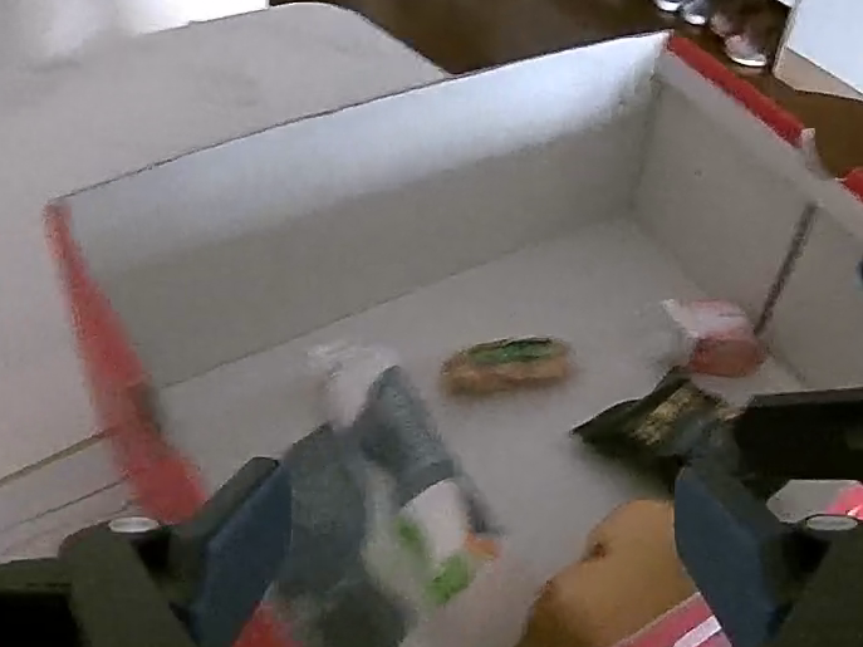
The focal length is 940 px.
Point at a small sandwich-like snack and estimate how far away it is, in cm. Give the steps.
Pixel: (508, 364)
Edge pixels: (440, 377), (571, 356)
Span in pixels = sqrt((571 - 440)**2 + (377 - 356)**2) = 133 px
Physical span ~ 5.5 cm
Depth = focal length * physical span / span in pixels = 940 * 5.5 / 133 = 38.9 cm
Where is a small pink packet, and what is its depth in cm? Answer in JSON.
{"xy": [715, 333], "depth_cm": 39.1}
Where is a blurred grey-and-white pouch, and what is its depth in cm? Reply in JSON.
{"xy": [382, 496], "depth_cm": 25.3}
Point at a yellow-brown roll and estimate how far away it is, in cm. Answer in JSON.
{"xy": [608, 591], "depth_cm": 27.1}
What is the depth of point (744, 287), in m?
0.42
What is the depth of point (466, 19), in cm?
226.0
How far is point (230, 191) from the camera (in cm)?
32.9
